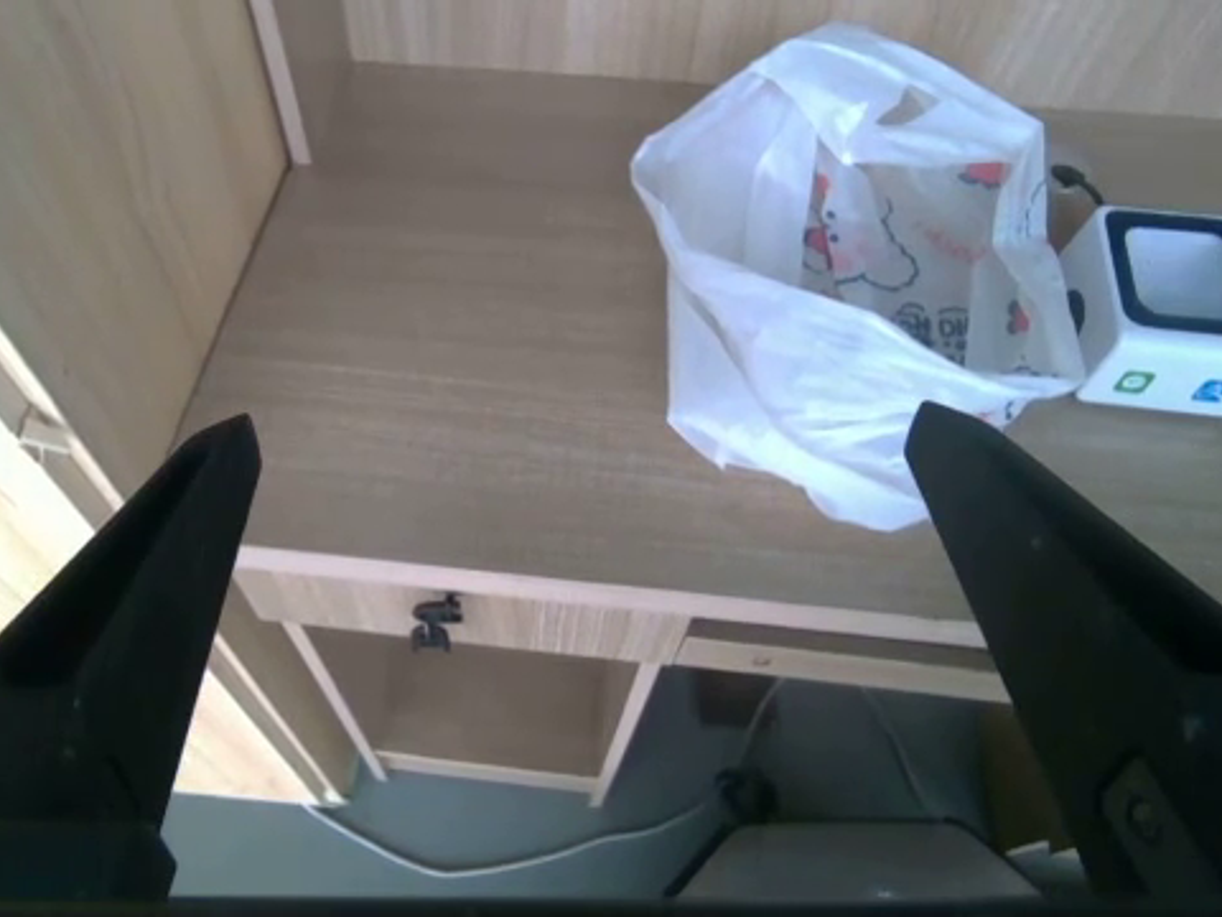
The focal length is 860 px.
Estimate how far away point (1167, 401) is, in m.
0.492
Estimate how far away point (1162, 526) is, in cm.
46.1
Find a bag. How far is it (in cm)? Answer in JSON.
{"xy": [843, 192], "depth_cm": 59.1}
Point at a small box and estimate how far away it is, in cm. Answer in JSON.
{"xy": [1182, 342], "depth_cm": 46.5}
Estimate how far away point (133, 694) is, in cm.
9.1
